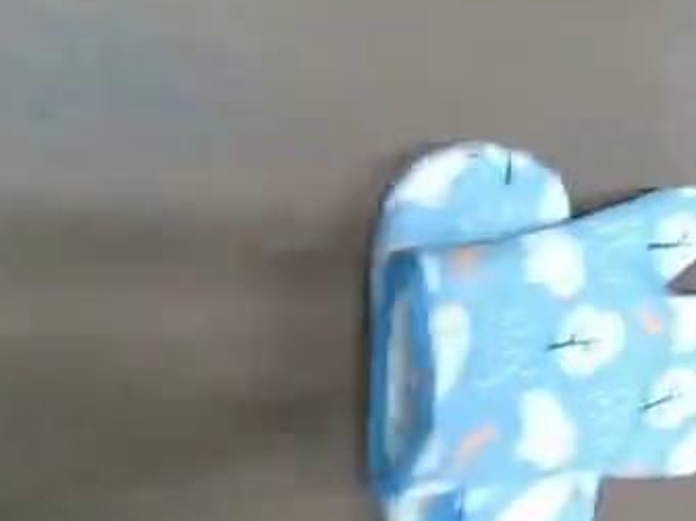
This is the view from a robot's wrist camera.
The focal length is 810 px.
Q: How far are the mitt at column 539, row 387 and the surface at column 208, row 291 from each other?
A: 167 millimetres.
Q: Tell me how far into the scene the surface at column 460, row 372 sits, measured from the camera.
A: 366 millimetres.
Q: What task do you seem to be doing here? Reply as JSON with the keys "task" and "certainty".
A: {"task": "handling or picking up patterned fabric mitts from a surface", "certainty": "low"}
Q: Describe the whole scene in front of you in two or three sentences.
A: Light blue padded fabric items that look like oven mitts, patterned with white shapes and small orange marks, lie on a plain grey-brown surface. One lies across another, and they sit toward the right side of the view. The image is somewhat blurry and the rest of the surface is bare.
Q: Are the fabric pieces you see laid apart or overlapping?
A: Overlapping
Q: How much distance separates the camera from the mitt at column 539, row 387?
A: 393 millimetres.
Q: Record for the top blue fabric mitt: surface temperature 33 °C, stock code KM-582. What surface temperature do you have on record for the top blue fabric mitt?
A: The recorded surface temperature of the top blue fabric mitt is 33 °C.
